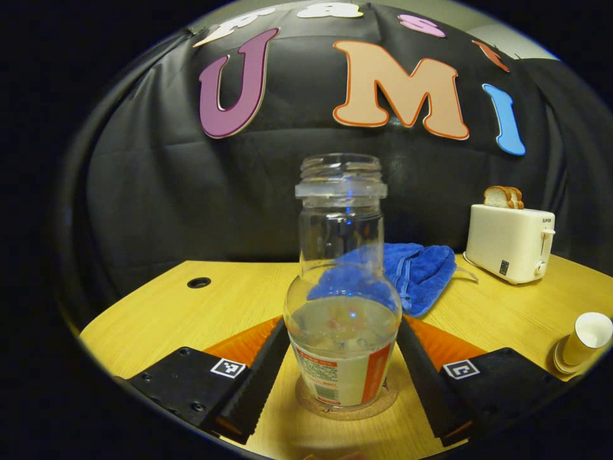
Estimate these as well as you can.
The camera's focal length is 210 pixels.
I'd like the distance from the camera to the surface at <488, 126>.
[A] 30.3 cm
[B] 17.5 cm
A
Estimate how far from the lens the surface at <294, 244> is.
[A] 87.7 cm
[B] 45.1 cm
B
Am I right that the surface at <348, 209> is closer to the camera than the surface at <509, 164>, or not?
[A] Yes
[B] No
A
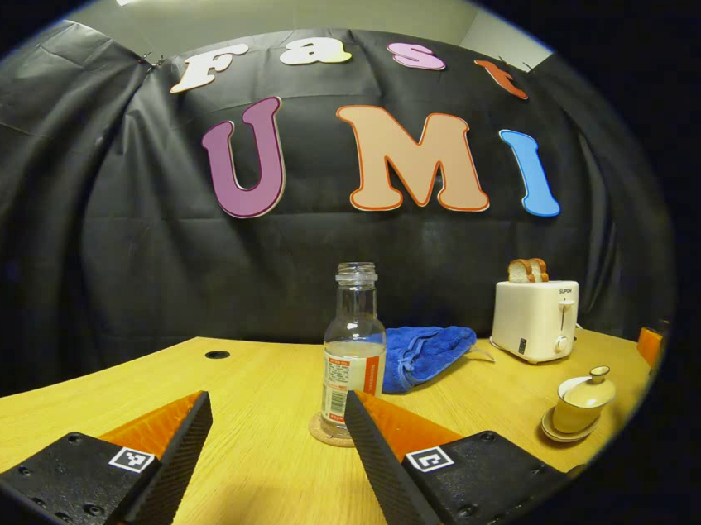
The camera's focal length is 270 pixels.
I'd like the distance from the camera to the surface at <309, 369>.
[A] 27.7 cm
[B] 41.9 cm
B
Estimate how far from the lens the surface at <405, 391> is.
[A] 82.3 cm
[B] 32.0 cm
[C] 51.3 cm
B
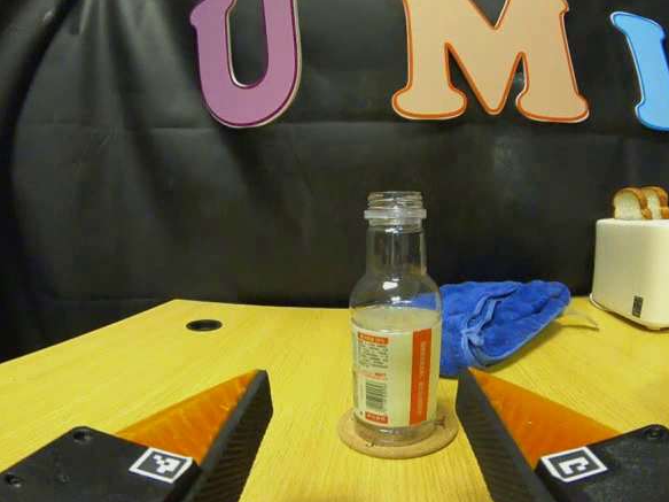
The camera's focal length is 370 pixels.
I'd like the distance from the camera to the surface at <456, 473>.
[A] 89.5 cm
[B] 31.8 cm
[C] 53.4 cm
[D] 19.0 cm
D
Estimate how far from the lens the surface at <625, 321> is.
[A] 17.9 cm
[B] 38.2 cm
B
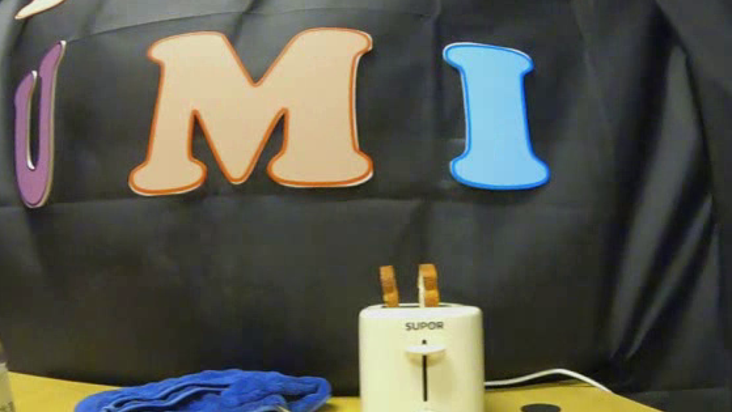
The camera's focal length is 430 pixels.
I'd like the distance from the camera to the surface at <724, 356>.
[A] 134.7 cm
[B] 29.8 cm
[C] 49.3 cm
[D] 81.5 cm
C
Estimate how far from the lens the surface at <658, 268> is.
[A] 97.6 cm
[B] 162.7 cm
[C] 271.1 cm
[D] 58.6 cm
D
